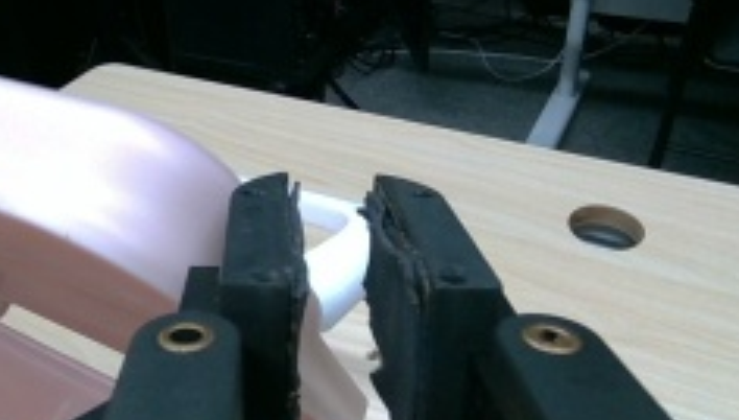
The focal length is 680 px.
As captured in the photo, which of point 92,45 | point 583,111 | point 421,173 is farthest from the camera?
point 583,111

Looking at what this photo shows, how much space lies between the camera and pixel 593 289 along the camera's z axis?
1.513 feet

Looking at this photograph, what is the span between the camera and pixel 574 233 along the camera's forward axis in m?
0.51

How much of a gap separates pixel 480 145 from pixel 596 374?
536 millimetres

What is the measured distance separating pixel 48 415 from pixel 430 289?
0.901 feet

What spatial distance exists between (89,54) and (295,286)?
5.621ft

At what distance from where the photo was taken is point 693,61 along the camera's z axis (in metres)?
1.20

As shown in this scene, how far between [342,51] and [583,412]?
6.456 ft

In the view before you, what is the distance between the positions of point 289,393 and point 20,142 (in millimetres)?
64

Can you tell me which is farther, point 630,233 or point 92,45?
point 92,45

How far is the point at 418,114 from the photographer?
1818mm

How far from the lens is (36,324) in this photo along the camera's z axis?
1.414 ft

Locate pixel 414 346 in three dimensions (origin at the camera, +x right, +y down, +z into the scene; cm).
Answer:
(0.5, 1.5, 8.0)

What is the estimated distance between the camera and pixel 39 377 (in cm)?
27.0

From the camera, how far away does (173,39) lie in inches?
67.49

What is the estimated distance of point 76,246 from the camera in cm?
10.0

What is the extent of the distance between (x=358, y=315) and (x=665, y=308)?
0.19 meters

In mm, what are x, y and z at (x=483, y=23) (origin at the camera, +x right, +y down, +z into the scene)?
(357, -596, 2226)

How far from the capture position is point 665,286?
0.46 meters

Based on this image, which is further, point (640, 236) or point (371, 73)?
point (371, 73)

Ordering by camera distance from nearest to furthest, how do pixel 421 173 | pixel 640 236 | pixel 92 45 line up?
pixel 640 236, pixel 421 173, pixel 92 45

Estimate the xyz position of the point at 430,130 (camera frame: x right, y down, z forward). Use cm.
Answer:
(5.2, -7.1, 61.1)

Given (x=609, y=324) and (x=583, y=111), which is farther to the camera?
(x=583, y=111)
